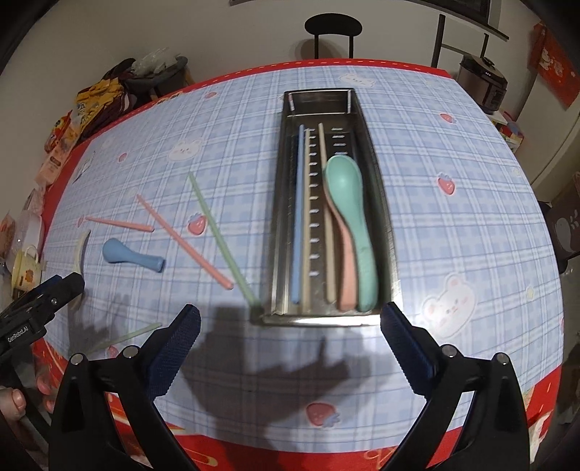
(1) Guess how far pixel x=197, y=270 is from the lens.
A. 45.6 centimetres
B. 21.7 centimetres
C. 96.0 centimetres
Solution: B. 21.7 centimetres
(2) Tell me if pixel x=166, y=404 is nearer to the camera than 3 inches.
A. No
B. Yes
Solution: A. No
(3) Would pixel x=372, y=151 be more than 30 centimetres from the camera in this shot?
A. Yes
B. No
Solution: B. No
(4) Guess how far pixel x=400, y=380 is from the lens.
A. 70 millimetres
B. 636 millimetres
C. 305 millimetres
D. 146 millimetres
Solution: D. 146 millimetres
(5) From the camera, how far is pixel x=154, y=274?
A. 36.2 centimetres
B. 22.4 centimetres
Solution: B. 22.4 centimetres
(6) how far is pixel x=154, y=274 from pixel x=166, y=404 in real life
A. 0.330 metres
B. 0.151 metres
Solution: B. 0.151 metres
